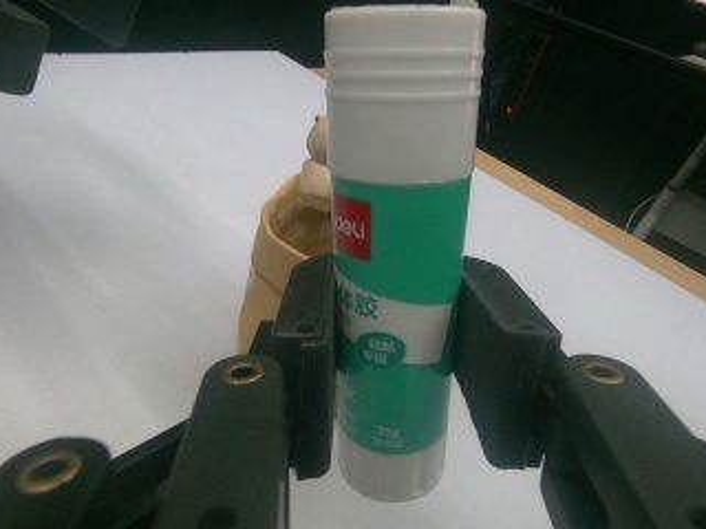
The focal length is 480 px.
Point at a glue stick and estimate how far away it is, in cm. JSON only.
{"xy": [404, 49], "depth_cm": 6.9}
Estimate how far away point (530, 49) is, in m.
1.863
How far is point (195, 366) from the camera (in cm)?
20.1
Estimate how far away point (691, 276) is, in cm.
42.1
